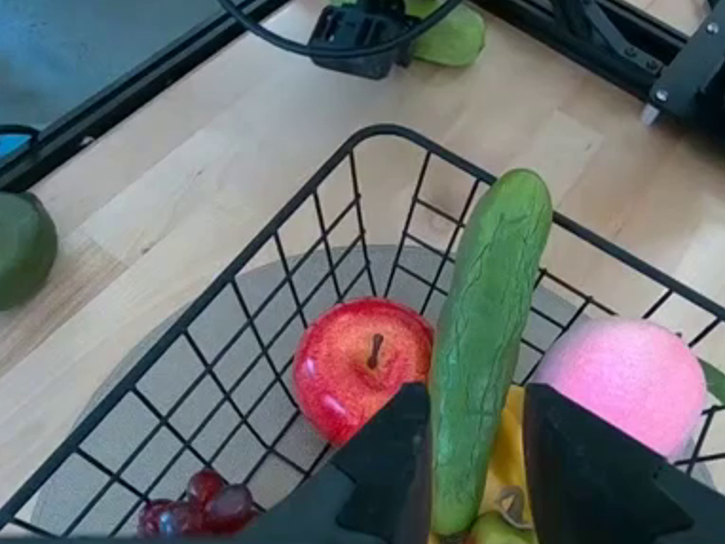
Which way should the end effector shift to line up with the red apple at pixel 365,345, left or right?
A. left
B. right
A.
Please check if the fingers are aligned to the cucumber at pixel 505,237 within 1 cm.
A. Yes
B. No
B.
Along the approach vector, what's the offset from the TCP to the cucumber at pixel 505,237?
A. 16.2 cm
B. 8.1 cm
A.
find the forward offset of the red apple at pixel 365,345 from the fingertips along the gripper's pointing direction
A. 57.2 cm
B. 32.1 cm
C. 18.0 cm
C.
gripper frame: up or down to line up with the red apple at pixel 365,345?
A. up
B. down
B.
